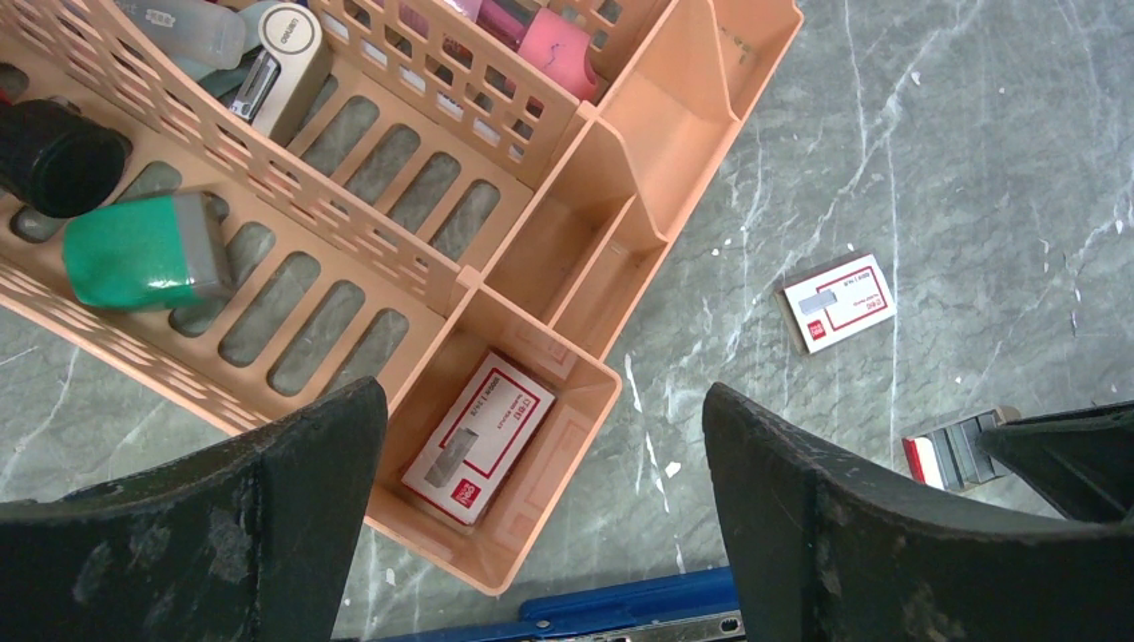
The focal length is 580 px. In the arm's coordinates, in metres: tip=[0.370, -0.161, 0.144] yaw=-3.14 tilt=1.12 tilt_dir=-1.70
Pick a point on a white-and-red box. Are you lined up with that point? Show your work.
White-and-red box: at (459, 468)
Spot straight below the gripper: (484, 416)
Gap right in the picture ≈ -0.009 m
Gap up in the picture ≈ -0.023 m
Picture right, in the arm's axes = (cos(yaw), sin(yaw)) = (cos(-3.14), sin(-3.14)) = (-1.000, -0.002)
Picture up, in the arm's axes = (-sin(yaw), cos(yaw)) = (0.002, -1.000)
Move = gap right · picture right + gap up · picture up = -0.009 · (-1.000, -0.002) + (-0.023) · (0.002, -1.000) = (0.009, 0.023) m
Target = tip + move = (0.370, -0.161) + (0.009, 0.023) = (0.379, -0.138) m
Length of the move = √(0.009² + 0.023²) = 0.025 m
Lined up (within 0.02 m)? 0.025 ≥ 0.02, so no
